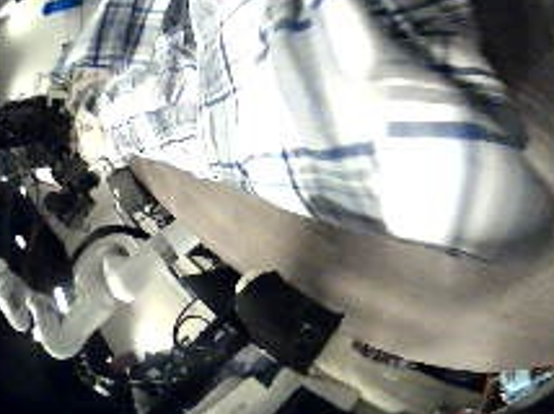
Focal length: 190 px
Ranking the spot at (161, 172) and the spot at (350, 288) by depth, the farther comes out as the spot at (161, 172).
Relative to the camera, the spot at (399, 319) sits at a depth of 7.0 in.
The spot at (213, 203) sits 10.0 in from the camera.
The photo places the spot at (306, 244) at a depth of 7.3 in.
